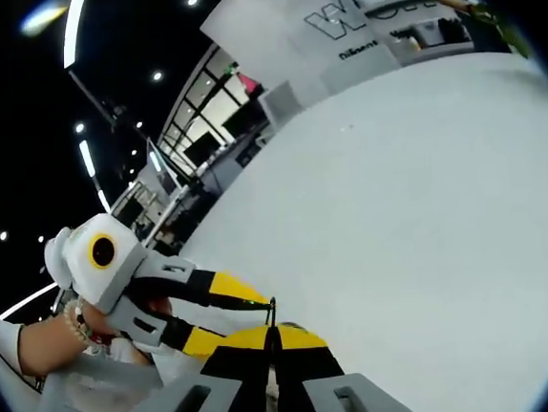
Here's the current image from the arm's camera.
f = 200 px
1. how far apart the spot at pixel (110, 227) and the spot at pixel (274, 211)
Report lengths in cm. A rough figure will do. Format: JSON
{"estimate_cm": 25}
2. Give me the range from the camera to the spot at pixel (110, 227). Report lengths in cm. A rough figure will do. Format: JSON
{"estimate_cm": 13}
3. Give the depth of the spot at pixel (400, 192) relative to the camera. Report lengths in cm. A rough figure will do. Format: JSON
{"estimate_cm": 19}
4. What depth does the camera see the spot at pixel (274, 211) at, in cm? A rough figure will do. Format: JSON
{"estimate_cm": 34}
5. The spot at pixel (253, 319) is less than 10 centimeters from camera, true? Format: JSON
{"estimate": false}
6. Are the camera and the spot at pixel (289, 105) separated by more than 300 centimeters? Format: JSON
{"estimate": false}
